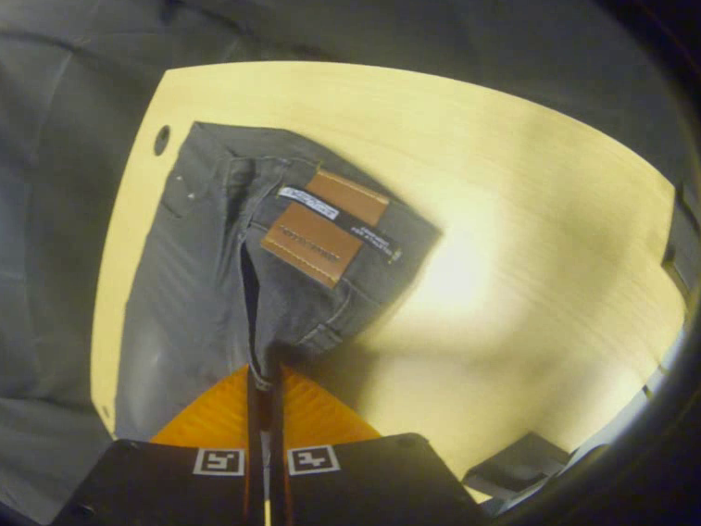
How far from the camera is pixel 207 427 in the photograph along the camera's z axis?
7.8cm

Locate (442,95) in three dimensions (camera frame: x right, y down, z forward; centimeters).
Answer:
(8.3, -14.2, 19.9)

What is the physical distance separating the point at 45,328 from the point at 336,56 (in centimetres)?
131.6

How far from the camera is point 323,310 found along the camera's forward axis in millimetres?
188

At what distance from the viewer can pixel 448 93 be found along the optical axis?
0.20 m

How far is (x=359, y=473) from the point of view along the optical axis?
0.201 ft

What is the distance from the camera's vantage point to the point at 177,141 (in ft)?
1.29

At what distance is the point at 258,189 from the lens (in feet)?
0.83

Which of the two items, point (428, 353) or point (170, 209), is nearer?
point (428, 353)

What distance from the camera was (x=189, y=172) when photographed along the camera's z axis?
1.035 ft

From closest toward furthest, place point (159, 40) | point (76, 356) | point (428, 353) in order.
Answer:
1. point (428, 353)
2. point (159, 40)
3. point (76, 356)

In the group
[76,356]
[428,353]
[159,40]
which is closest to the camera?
[428,353]

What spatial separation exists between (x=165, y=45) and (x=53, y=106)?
0.35 m

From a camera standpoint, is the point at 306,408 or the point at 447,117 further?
the point at 447,117

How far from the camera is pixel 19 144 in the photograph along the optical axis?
0.34 meters

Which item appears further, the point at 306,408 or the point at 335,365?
the point at 335,365

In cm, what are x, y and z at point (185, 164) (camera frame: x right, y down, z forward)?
(-19.6, -14.4, 32.2)

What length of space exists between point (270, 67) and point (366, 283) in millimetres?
311

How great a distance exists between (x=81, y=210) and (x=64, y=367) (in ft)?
2.74

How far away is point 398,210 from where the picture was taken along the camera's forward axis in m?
0.20

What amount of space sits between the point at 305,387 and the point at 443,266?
0.414 feet

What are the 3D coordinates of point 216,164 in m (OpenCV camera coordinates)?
(-0.135, -0.121, 0.285)

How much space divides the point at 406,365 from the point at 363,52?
2.120ft
